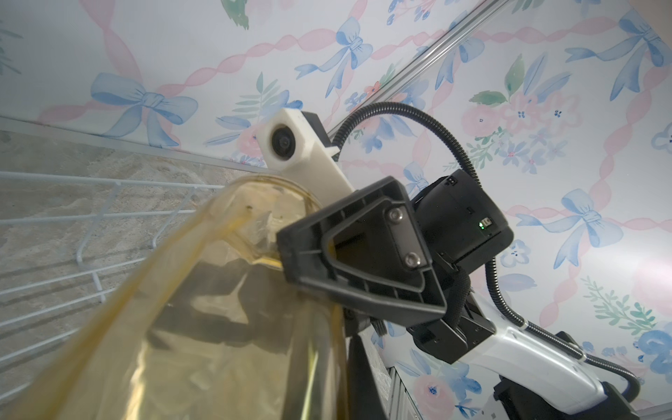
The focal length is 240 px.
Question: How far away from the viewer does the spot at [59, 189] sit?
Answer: Maybe 282 millimeters.

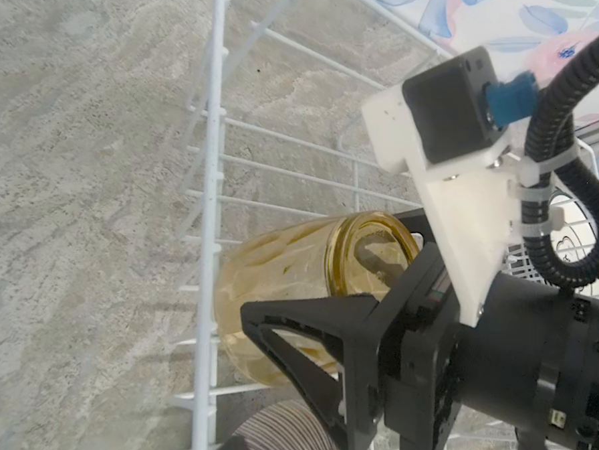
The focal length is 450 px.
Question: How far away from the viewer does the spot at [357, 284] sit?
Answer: Maybe 209 millimeters.

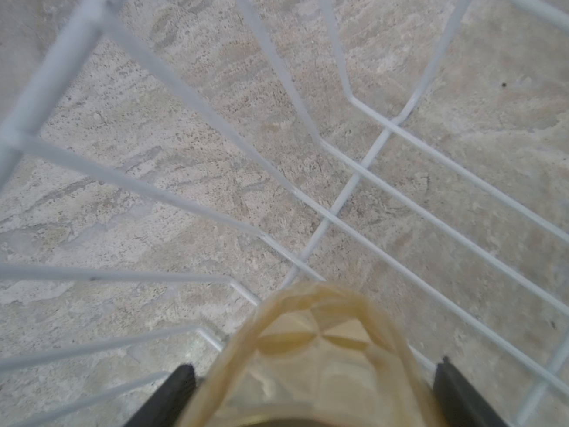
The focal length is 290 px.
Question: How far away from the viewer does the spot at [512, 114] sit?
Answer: Maybe 145 millimeters.

